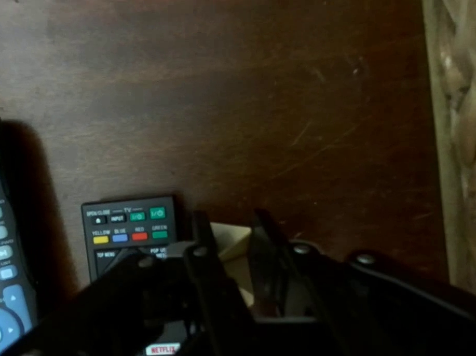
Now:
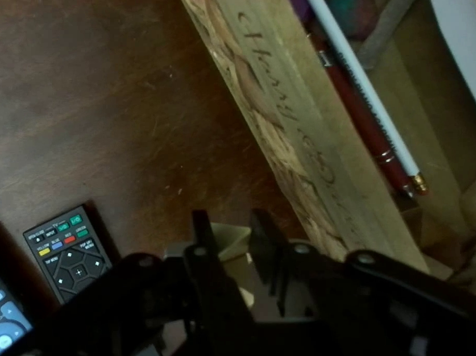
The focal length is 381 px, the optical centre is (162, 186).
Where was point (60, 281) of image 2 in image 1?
hidden
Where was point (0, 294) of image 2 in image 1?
[10, 271]
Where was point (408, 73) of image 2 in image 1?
out of view
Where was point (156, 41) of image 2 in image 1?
[355, 15]
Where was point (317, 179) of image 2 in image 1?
out of view
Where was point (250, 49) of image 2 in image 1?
out of view
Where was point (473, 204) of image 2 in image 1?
out of view
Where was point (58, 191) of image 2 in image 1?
[135, 169]
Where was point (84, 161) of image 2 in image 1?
[185, 142]
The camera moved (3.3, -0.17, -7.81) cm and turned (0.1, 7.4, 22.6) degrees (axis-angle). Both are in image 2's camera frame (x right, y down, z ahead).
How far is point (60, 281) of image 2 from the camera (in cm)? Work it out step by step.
Same point in image 1: hidden, so can't triangulate
Estimated depth ≈ 25.3 cm
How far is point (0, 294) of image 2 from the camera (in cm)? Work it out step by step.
Same point in image 1: (10, 271)
Lens distortion: small
Corrected for the turn = (10, 271) rotated by (-0.1, -7.4, -22.6) degrees = (-1, 341)
Parallax in y = 341 - 294 = 47 px
Pixels from centre = 341 - 186 = 155 px
Depth = (focal length · move down - pixels from centre · move ahead) / parallax = (381 · (-0.17) - 155 · (-7.81)) / 47 = (-64.77 - (-1210.55)) / 47 = 1145.78 / 47 = 24.4 cm
